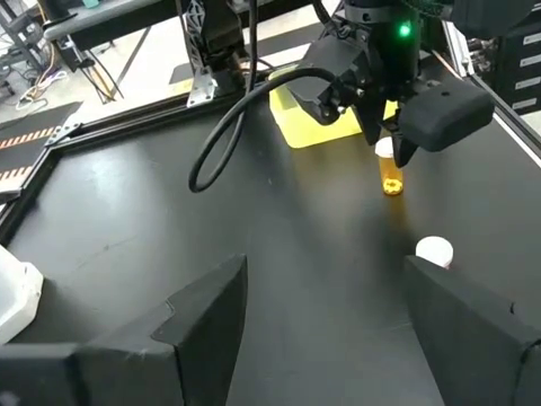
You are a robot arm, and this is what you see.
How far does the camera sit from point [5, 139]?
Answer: 3.111 m.
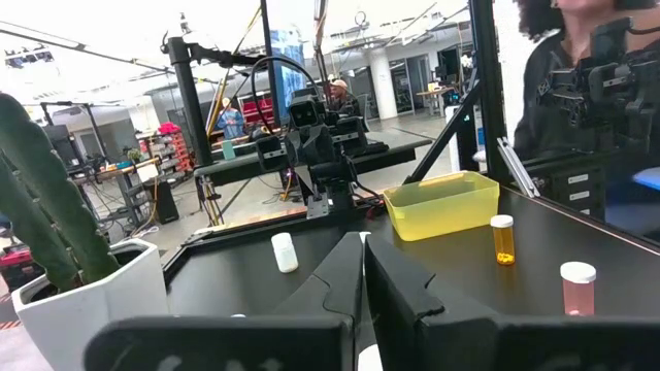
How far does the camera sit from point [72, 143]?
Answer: 3.429 m.
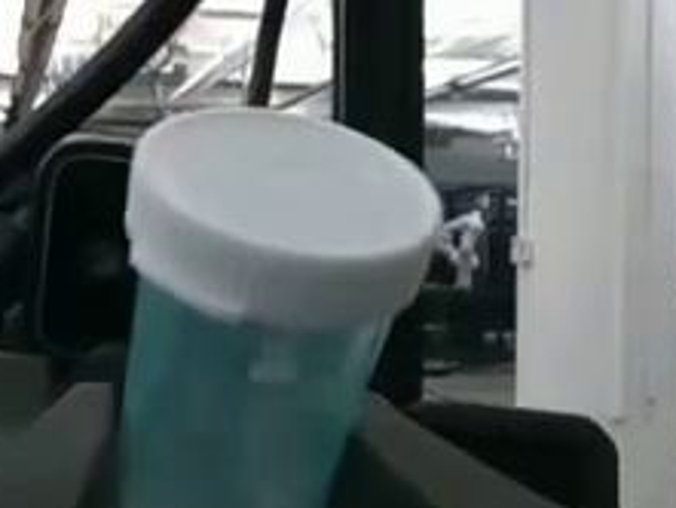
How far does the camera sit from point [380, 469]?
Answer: 0.088 m.
